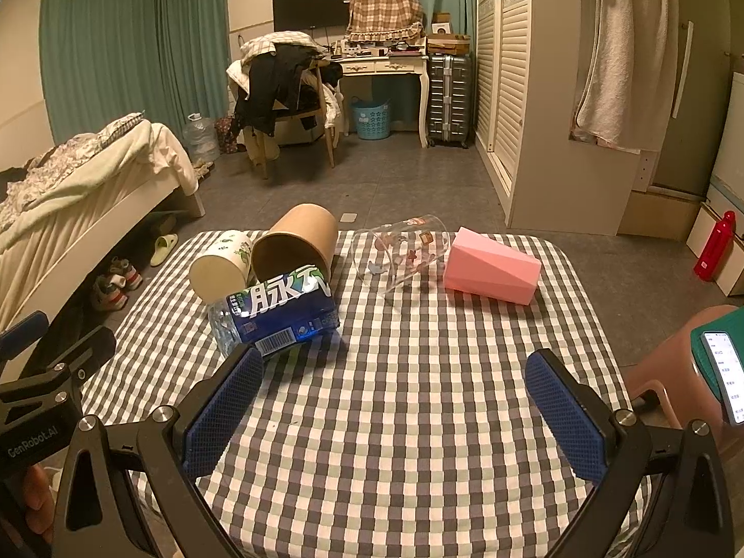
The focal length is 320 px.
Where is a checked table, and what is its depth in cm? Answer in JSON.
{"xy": [406, 425], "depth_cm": 22.6}
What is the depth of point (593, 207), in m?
1.251
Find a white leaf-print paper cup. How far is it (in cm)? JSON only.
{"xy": [225, 264], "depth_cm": 30.1}
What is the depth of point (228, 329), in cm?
23.1
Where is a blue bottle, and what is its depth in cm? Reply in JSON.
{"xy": [278, 315], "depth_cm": 24.7}
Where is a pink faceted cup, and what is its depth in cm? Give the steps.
Location: (491, 267)
Edges: (484, 296), (501, 243)
Size in pixels = √((501 − 484)² + (296 − 243)²) = 56 px
True size ≈ 5.8 cm
Depth = focal length × true size ÷ size in pixels = 320 × 5.8 ÷ 56 = 33.1 cm
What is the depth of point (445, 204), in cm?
158.6
